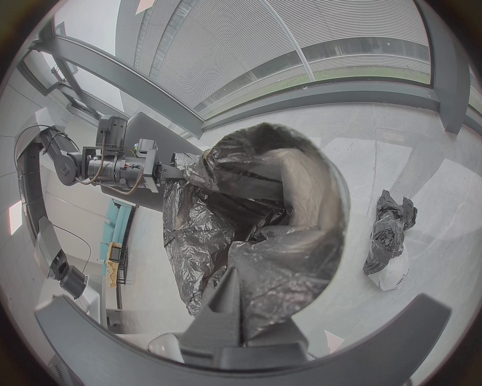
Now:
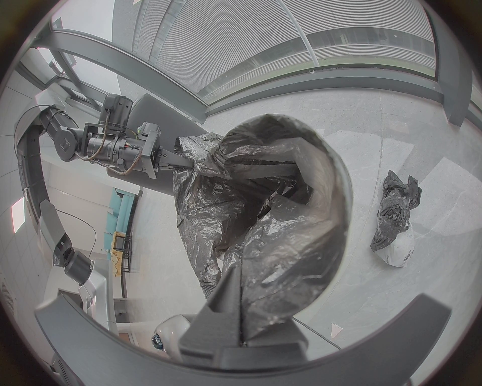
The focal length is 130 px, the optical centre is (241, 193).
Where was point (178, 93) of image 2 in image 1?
[175, 108]
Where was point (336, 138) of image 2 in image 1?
[328, 156]
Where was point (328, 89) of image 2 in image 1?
[321, 104]
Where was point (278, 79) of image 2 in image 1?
[272, 95]
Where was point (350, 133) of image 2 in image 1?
[343, 150]
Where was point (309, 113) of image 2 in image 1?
[302, 130]
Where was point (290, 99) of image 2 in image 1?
[283, 116]
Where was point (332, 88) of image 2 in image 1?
[326, 104]
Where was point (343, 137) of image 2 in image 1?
[336, 155]
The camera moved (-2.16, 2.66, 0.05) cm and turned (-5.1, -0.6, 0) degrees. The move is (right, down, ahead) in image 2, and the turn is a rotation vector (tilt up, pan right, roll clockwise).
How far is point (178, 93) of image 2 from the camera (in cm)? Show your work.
Match in image 1: (175, 108)
Lens distortion: too large to triangulate
Depth by eye ≈ 79.3 cm
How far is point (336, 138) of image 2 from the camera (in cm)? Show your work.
Match in image 1: (328, 156)
Lens distortion: too large to triangulate
Depth by eye ≈ 32.0 cm
